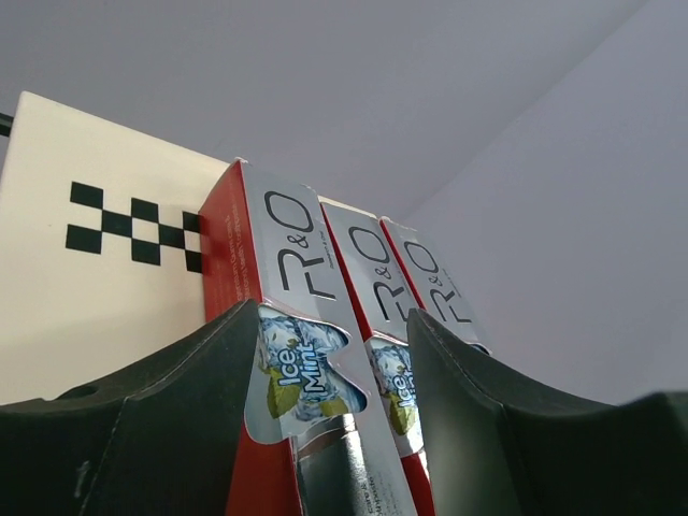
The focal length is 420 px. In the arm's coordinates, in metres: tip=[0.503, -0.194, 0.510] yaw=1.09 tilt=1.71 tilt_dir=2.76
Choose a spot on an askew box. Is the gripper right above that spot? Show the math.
Askew box: pixel (316, 454)
Going straight down, the gripper lands at: (309, 334)
Offset right in the picture ≈ 0.007 m
Offset up in the picture ≈ -0.042 m
Picture right, in the arm's axes = (cos(yaw), sin(yaw)) = (cos(1.09), sin(1.09)) = (0.462, 0.887)
Picture up, in the arm's axes = (-sin(yaw), cos(yaw)) = (-0.887, 0.462)
Move = offset right × picture right + offset up × picture up = 0.007 × (0.462, 0.887) + (-0.042) × (-0.887, 0.462) = (0.040, -0.013) m
Goal = tip + move = (0.503, -0.194) + (0.040, -0.013) = (0.543, -0.207) m
Length of the move = √(0.040² + (-0.013)²) = 0.042 m
Lined up (within 0.02 m)? 0.042 ≥ 0.02, so no
